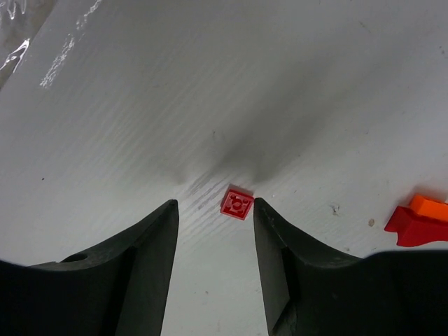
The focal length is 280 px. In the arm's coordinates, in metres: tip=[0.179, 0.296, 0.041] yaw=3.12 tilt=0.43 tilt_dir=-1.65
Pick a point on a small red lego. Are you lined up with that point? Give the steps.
Small red lego: pixel (236, 202)
Where the gripper would land: (215, 188)
Gap right in the picture: about 0.012 m
Gap up in the picture: about -0.008 m
Picture right, in the arm's axes = (cos(yaw), sin(yaw)) = (cos(3.12), sin(3.12)) = (-1.000, 0.022)
Picture up, in the arm's axes = (-sin(yaw), cos(yaw)) = (-0.022, -1.000)
Move = gap right * picture right + gap up * picture up = 0.012 * (-1.000, 0.022) + (-0.008) * (-0.022, -1.000) = (-0.012, 0.008) m
Goal = tip + move = (0.179, 0.296) + (-0.012, 0.008) = (0.167, 0.304) m
Length of the move = sqrt((-0.012)^2 + 0.008^2) = 0.014 m
Lined up (within 0.02 m)? 0.014 < 0.02, so yes
